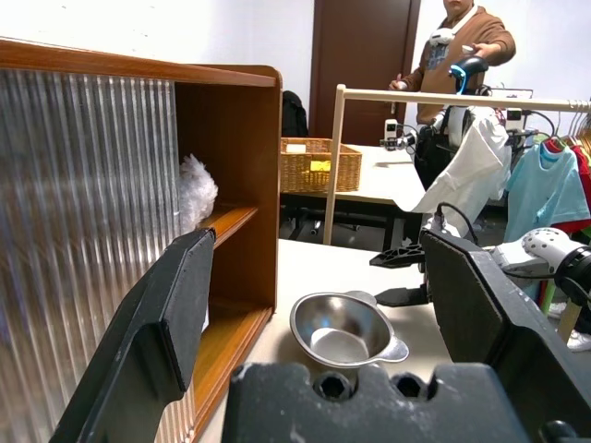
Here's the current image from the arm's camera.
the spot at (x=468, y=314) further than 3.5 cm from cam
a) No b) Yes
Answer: b
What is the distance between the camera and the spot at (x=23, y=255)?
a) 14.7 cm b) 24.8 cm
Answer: a
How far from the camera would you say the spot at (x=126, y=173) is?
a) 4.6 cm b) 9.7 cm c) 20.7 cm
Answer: c
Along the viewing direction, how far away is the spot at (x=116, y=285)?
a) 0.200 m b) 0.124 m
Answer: a
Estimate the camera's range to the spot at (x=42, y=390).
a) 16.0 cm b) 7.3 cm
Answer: a
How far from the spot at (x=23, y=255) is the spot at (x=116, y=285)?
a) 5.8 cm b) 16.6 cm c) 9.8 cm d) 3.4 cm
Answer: a
